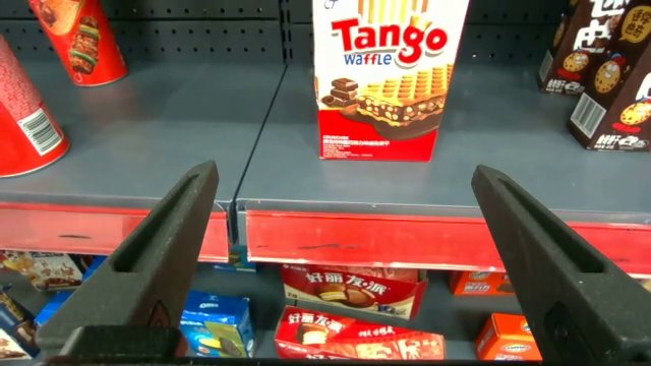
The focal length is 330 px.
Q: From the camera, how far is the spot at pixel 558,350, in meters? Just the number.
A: 0.077
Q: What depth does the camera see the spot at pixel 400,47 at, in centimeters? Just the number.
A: 23.5
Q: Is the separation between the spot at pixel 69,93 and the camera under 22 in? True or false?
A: True
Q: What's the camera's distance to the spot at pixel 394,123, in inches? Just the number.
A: 10.8
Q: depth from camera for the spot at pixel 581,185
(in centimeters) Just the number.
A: 26.6
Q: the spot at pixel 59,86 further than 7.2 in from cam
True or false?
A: True
